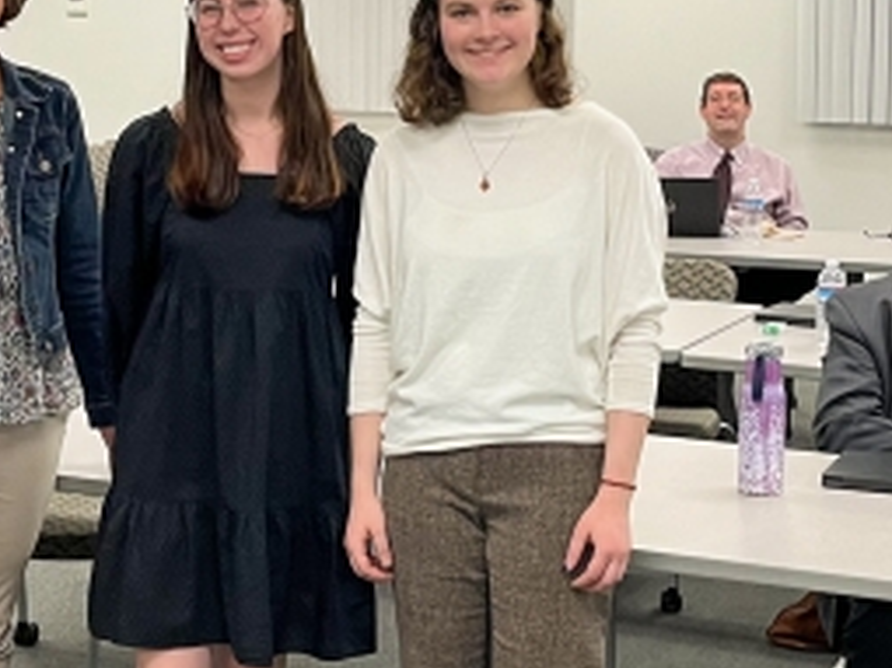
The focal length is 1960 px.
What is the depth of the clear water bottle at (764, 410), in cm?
311.3
